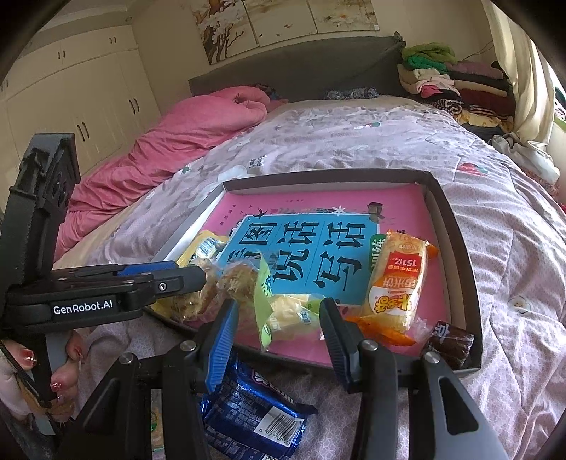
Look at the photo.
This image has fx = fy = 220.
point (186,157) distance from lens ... 66cm
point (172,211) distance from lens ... 36cm
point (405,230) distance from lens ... 19cm
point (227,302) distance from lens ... 11cm
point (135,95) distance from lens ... 172cm
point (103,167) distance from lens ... 57cm
